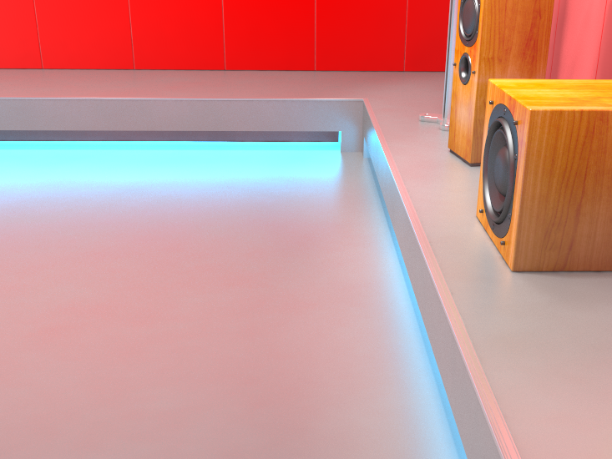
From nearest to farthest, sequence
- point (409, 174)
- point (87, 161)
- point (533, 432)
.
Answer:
point (533, 432) < point (409, 174) < point (87, 161)

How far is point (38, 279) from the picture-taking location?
2167 millimetres

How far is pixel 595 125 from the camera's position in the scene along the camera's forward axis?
1.49 meters

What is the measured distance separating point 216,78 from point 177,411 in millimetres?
2639

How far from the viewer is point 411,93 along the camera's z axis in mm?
3553

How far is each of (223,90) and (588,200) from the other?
7.71 ft

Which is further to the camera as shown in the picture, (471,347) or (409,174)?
(409,174)

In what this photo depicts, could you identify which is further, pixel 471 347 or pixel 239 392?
pixel 239 392

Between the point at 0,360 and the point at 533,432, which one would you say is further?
the point at 0,360

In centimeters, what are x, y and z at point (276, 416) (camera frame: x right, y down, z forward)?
(-6, 39, 154)

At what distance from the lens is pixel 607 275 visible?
5.21ft

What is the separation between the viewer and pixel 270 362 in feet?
5.69

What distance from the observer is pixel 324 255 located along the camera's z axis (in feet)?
7.64

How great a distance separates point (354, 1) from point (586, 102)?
267cm

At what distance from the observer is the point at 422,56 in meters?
4.12

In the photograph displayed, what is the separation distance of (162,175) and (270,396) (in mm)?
1718

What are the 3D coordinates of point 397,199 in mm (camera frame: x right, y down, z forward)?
(270, -90, 2189)

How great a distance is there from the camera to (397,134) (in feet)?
9.09

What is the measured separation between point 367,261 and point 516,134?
0.82 metres

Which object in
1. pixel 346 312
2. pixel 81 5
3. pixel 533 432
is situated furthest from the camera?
pixel 81 5

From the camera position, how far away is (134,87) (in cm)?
365

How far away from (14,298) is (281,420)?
94cm

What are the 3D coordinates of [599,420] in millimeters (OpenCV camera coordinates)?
(444, 288, 1100)
